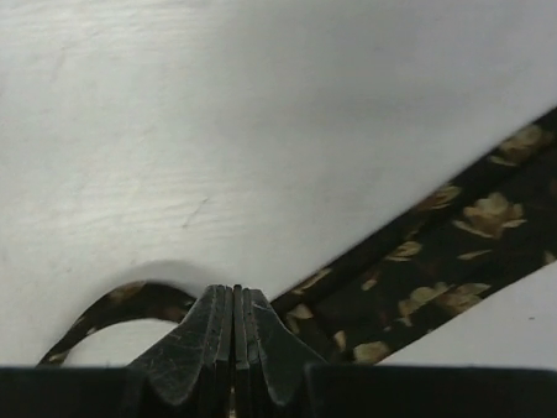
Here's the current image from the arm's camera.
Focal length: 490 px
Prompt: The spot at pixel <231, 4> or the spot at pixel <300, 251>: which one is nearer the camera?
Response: spot at pixel <231, 4>

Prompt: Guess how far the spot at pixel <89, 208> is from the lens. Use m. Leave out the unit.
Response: 0.249

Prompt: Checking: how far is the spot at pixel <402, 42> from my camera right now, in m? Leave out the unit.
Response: 0.234

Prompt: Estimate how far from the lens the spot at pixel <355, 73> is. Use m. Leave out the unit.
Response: 0.237

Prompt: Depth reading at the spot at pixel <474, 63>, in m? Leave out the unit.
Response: 0.241

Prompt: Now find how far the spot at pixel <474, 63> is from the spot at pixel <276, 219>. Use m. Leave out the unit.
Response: 0.123

